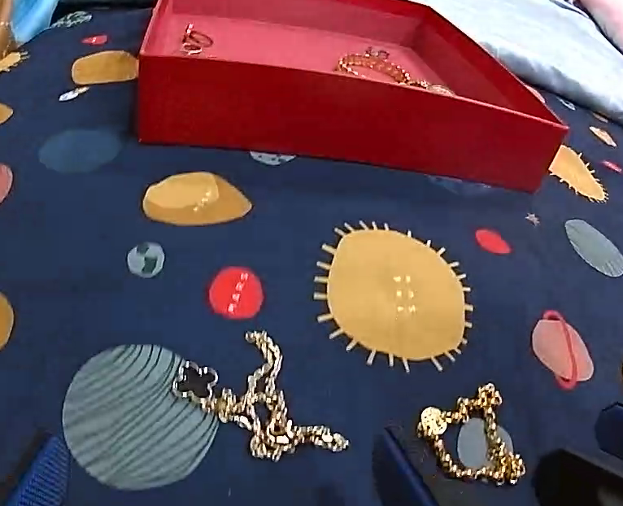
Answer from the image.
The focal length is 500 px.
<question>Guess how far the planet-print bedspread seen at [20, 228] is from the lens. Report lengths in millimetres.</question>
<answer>177 millimetres.</answer>
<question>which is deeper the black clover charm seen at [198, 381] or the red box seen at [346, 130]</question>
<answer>The red box.</answer>
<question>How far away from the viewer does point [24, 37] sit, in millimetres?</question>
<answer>341 millimetres.</answer>
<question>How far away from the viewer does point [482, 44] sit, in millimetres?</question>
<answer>464 millimetres.</answer>
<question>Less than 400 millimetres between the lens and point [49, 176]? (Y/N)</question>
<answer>Y.</answer>
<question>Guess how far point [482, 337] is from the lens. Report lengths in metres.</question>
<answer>0.19 metres.</answer>
